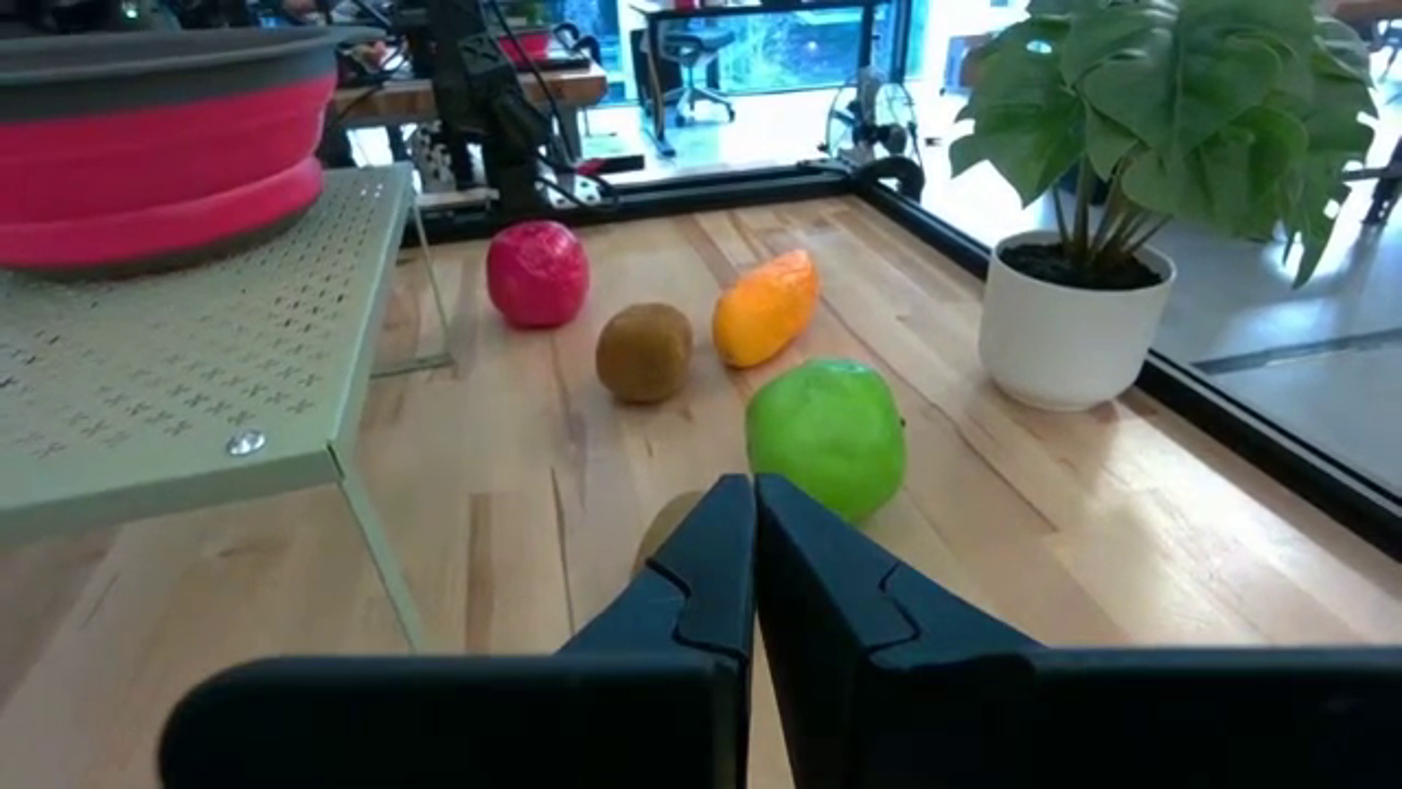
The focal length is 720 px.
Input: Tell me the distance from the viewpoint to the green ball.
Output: About 309 mm
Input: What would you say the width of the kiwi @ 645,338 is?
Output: About 56 mm
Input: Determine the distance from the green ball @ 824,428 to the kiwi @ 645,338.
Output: About 149 mm
